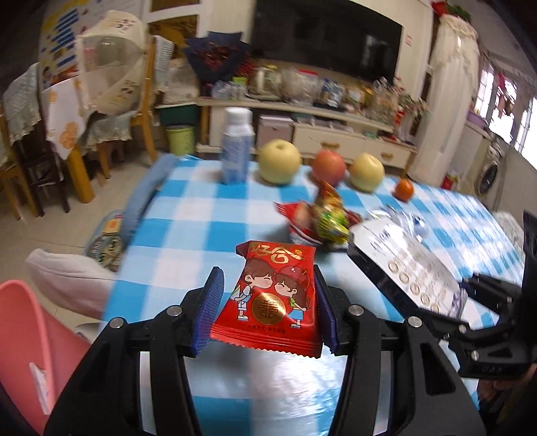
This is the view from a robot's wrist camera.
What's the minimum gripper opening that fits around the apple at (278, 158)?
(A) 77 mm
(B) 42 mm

A

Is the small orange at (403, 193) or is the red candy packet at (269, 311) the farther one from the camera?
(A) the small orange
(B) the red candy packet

A

